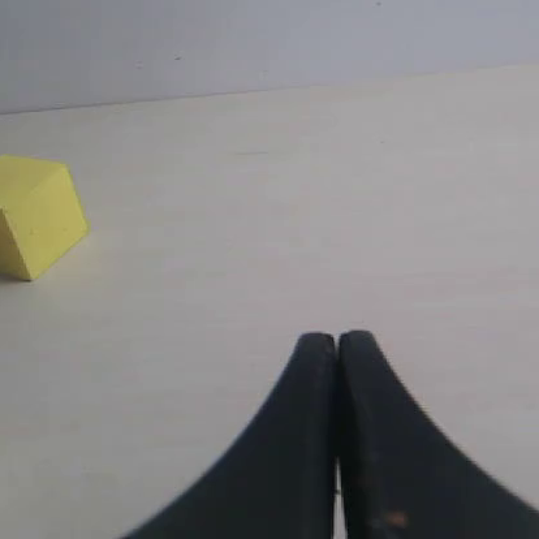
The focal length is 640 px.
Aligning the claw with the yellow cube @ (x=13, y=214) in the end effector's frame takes 20.1 cm left and 8.0 cm down.
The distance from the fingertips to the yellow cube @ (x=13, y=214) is 36.1 cm.
